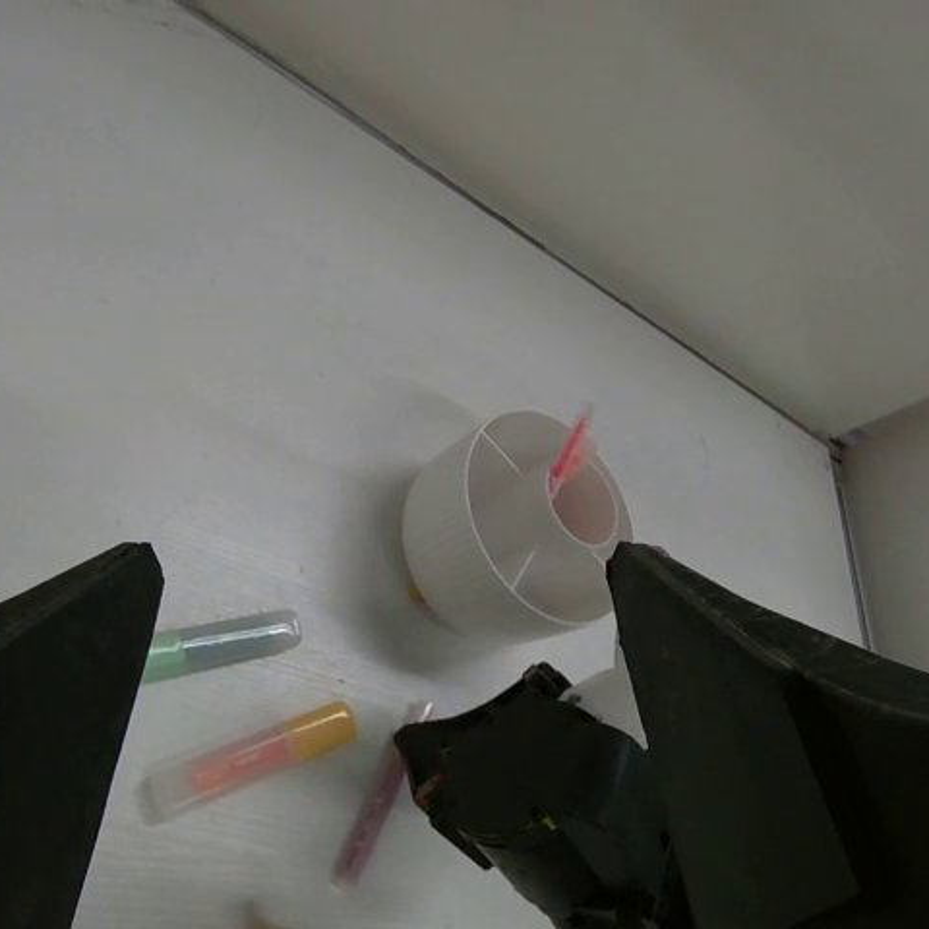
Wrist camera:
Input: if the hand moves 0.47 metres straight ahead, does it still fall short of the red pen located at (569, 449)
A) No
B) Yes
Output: A
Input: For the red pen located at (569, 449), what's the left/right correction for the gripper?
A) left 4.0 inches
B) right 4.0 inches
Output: B
